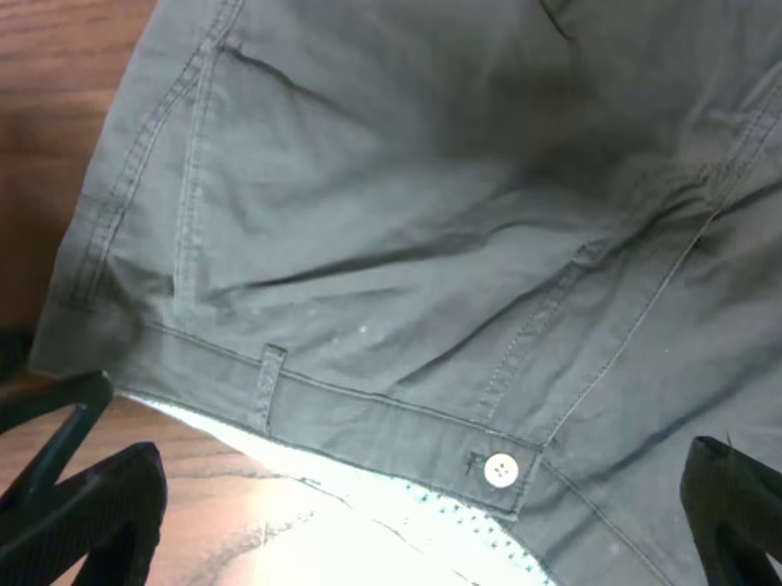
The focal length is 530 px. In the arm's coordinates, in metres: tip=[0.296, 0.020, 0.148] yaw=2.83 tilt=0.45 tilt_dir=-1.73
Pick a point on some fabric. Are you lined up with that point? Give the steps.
Fabric: at (562, 217)
Where the gripper would land: (444, 370)
Error right in the image ≈ 0.054 m
Error up in the image ≈ 0.073 m
Image right, in the arm's axes = (cos(yaw), sin(yaw)) = (cos(2.83), sin(2.83)) = (-0.952, 0.307)
Image up, in the arm's axes = (-sin(yaw), cos(yaw)) = (-0.307, -0.952)
Move = error right × image right + error up × image up = 0.054 × (-0.952, 0.307) + 0.073 × (-0.307, -0.952) = (-0.074, -0.053) m
Target = tip + move = (0.296, 0.020) + (-0.074, -0.053) = (0.222, -0.033) m
Distance to move = √((-0.074)² + (-0.053)²) = 0.091 m
Lined up (within 0.02 m)? 0.091 ≥ 0.02, so no
